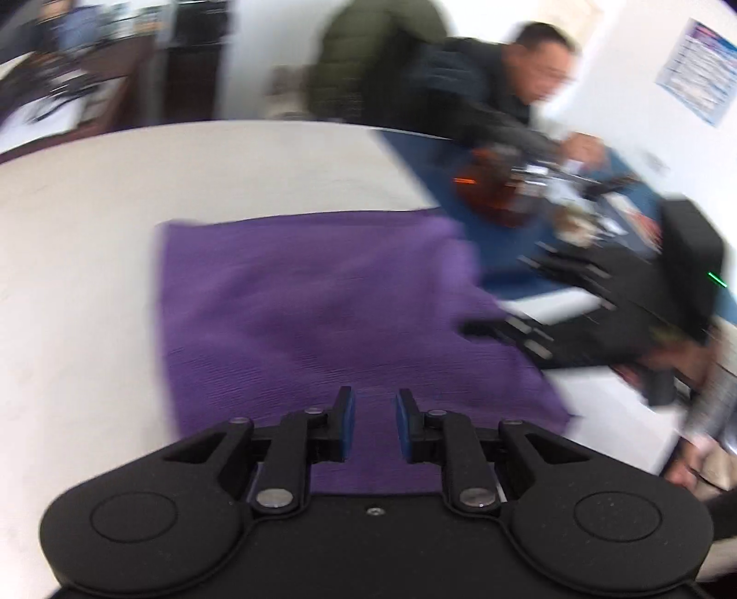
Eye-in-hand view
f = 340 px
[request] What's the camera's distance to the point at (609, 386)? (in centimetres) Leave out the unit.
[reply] 38.5
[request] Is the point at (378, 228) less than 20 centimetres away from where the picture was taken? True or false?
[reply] false
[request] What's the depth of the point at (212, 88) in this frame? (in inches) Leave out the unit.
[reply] 47.4
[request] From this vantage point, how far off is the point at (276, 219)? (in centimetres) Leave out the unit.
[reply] 34.7
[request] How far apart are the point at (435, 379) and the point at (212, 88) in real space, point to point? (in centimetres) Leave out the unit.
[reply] 166.4
